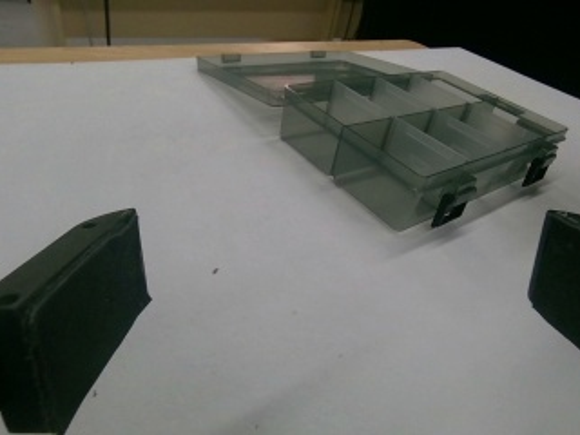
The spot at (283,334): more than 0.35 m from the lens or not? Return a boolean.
false

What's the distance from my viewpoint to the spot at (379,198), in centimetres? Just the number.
23.8

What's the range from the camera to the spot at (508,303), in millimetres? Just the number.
210

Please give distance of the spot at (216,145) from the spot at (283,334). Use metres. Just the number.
0.159

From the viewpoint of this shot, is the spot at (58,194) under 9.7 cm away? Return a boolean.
false

